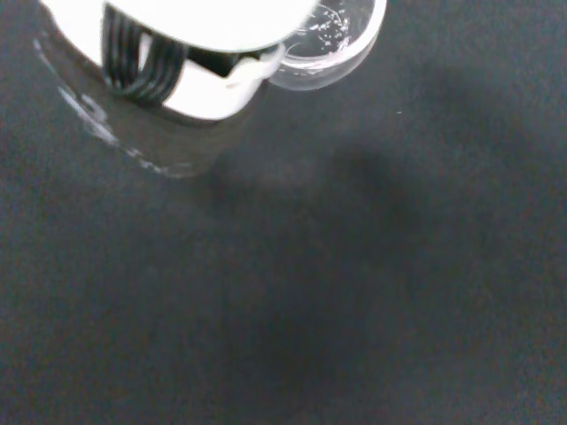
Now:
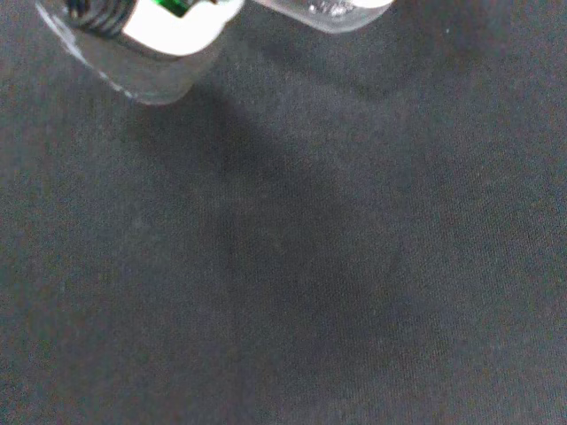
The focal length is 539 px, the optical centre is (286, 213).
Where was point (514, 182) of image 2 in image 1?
[459, 233]
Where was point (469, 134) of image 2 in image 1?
[422, 193]
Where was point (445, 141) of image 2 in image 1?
[402, 199]
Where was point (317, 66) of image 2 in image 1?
[298, 140]
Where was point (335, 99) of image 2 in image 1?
[312, 166]
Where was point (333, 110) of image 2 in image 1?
[311, 175]
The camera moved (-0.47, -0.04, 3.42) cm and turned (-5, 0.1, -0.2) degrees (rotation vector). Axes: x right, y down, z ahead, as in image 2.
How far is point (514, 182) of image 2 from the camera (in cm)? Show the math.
Same point in image 1: (459, 233)
Lens distortion: small
Corrected for the turn = (459, 233) rotated by (5, -0.1, 0.2) degrees = (458, 187)
Shift in x = 458 - 514 = -56 px
Pixels from centre = 458 - 286 = 172 px
Depth = (focal length * move right - pixels from centre * move ahead) / shift = (539 * (-0.47) - 172 * 3.42) / (-56) = (-253.33 - 588.24) / (-56) = -841.57 / (-56) = 15.0 cm
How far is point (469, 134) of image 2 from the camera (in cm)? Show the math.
Same point in image 1: (422, 193)
Lens distortion: small
Corrected for the turn = (422, 193) rotated by (5, -0.1, 0.2) degrees = (422, 146)
Shift in x = 422 - 469 = -47 px
Pixels from centre = 422 - 286 = 136 px
Depth = (focal length * move right - pixels from centre * move ahead) / shift = (539 * (-0.47) - 136 * 3.42) / (-47) = (-253.33 - 465.12) / (-47) = -718.45 / (-47) = 15.3 cm
